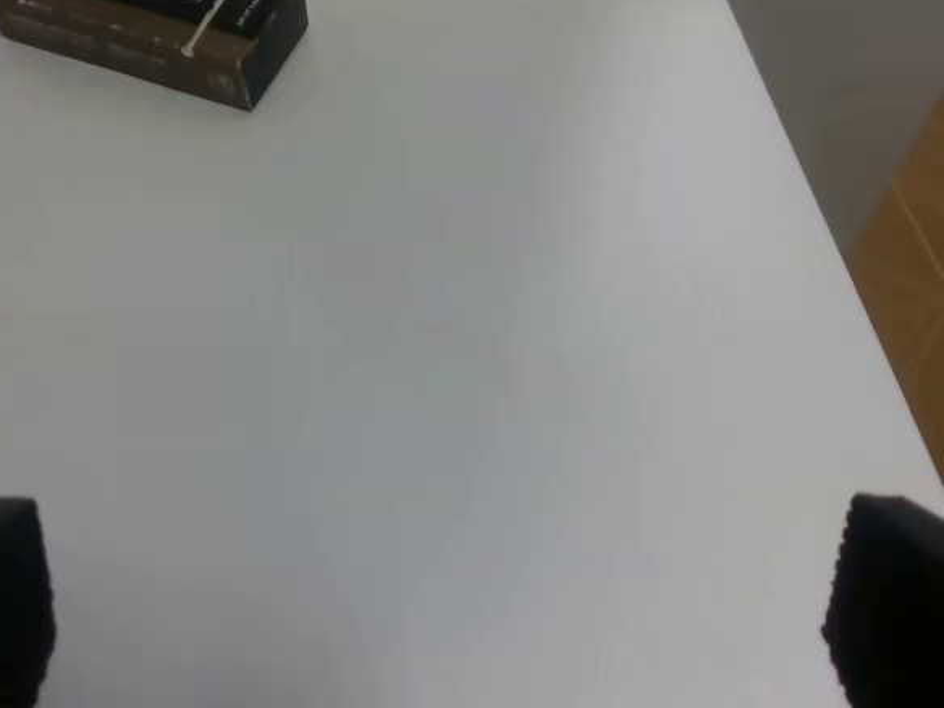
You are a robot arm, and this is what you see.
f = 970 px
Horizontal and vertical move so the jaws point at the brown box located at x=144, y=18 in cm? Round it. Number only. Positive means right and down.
[-14, -3]

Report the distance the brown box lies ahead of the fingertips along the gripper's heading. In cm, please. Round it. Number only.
40

